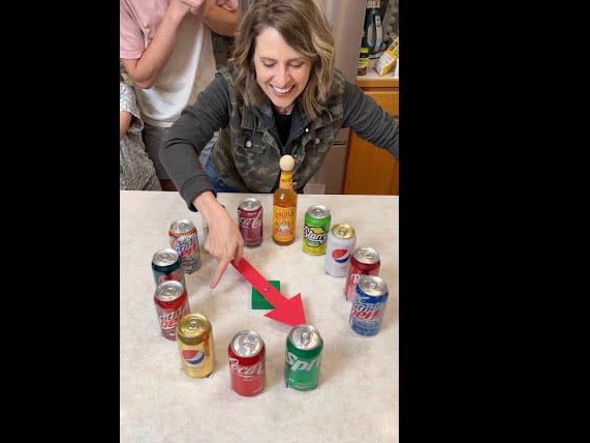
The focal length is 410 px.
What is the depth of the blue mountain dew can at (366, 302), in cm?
88.0
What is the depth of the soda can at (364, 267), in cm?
95.4
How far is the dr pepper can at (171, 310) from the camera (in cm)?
88.2
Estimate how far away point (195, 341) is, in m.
0.804
